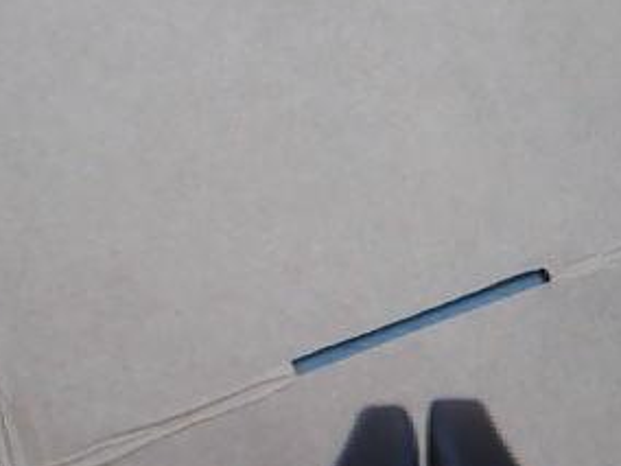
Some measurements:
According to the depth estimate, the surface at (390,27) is 11 in from the camera.
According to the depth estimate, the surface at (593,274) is 10 in from the camera.
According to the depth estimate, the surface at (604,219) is 10 in from the camera.
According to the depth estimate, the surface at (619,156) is 10 in from the camera.
